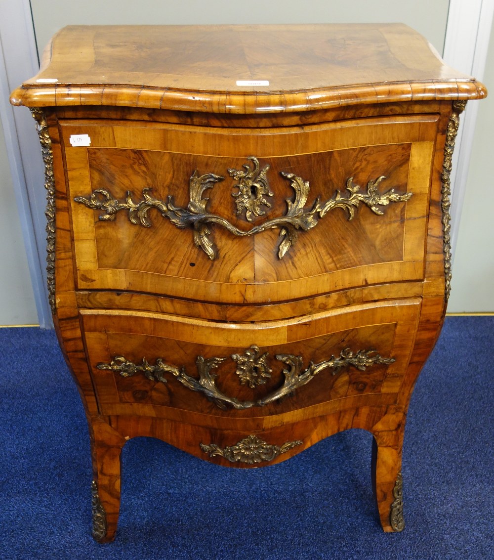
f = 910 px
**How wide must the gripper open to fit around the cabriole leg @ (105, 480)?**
Maybe 4 cm.

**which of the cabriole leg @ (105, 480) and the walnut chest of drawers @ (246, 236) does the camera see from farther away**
The cabriole leg is more distant.

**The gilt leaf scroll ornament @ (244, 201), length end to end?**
My estimate is 42 cm.

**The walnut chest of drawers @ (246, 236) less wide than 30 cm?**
no

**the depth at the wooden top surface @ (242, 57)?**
That's 127 cm.

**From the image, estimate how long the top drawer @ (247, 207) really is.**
Approximately 46 cm.

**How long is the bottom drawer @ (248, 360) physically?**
About 44 cm, I think.

